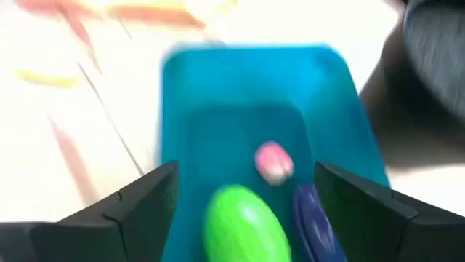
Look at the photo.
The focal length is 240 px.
What left-right and up-down translation of the end effector aligns it with the purple eggplant seen at <314, 221>, leaving depth alone?
[1] right 0.049 meters, up 0.066 meters
[2] right 0.049 meters, down 0.066 meters
[3] left 0.049 meters, down 0.066 meters
[4] left 0.049 meters, up 0.066 meters
=> 2
Along the approach direction, how far must the gripper still advance to reach the purple eggplant seen at <314, 221>?
[1] 0.020 meters
[2] 0.040 meters
[3] 0.082 meters
=> 2
